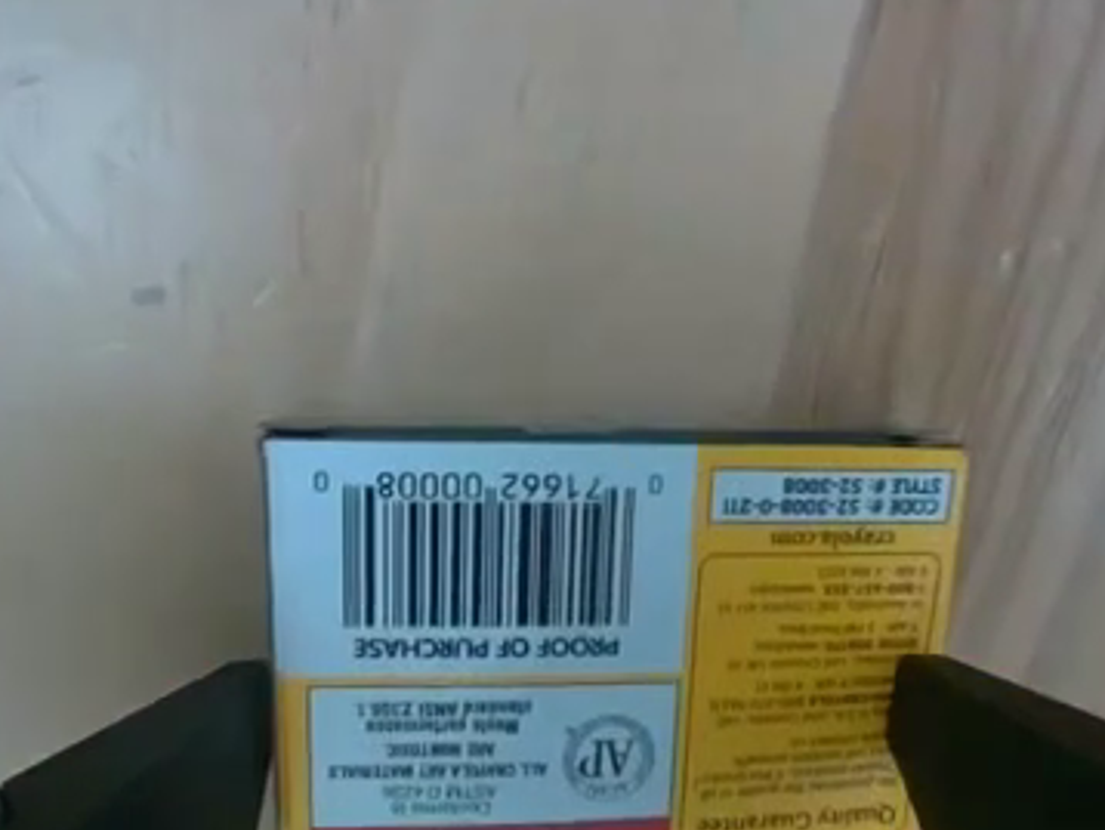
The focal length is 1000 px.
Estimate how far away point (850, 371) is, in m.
0.105
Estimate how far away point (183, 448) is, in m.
0.101
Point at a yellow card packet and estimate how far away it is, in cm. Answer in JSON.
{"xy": [591, 630], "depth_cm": 9.7}
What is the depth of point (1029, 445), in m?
0.109
